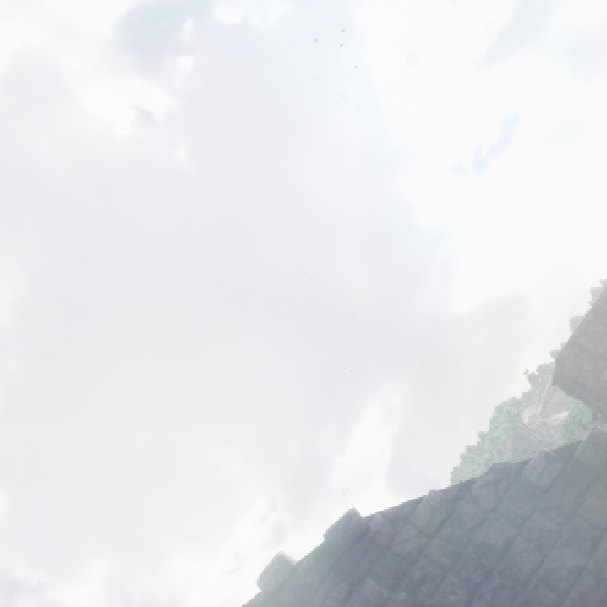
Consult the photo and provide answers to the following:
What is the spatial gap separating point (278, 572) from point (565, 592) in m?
4.40

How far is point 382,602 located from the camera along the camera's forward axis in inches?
324

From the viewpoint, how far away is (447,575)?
8.17 metres

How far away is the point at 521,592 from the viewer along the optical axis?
25.6 feet

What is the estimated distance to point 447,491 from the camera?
28.9 feet

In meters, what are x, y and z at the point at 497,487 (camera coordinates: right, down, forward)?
(3.17, 3.02, 8.63)

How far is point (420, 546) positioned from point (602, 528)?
2742mm

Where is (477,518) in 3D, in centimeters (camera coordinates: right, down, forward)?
(279, 346, 848)

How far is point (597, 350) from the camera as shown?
25569 millimetres

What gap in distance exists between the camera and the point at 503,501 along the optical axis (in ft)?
27.9

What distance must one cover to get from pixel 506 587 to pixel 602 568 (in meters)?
1.40

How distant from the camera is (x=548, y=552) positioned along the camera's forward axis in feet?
26.1

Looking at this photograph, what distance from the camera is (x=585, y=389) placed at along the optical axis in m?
27.3

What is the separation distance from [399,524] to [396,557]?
1.61 ft

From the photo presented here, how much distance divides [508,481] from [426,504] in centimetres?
137

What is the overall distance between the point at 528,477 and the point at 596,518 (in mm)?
1077

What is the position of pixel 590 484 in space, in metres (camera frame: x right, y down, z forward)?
(4.51, 2.86, 8.29)

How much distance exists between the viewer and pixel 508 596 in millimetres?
7821
